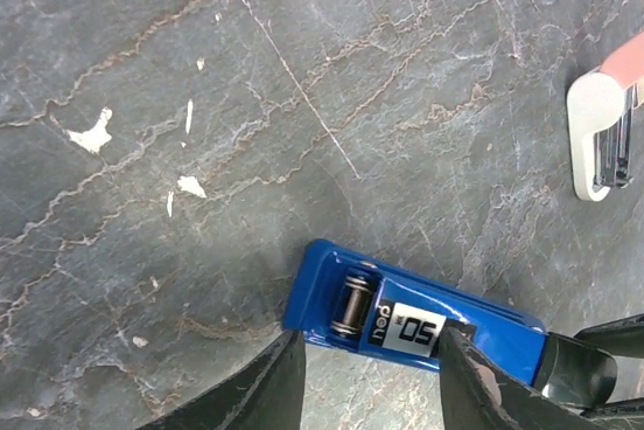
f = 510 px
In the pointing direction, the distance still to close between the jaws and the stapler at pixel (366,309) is 9 mm.
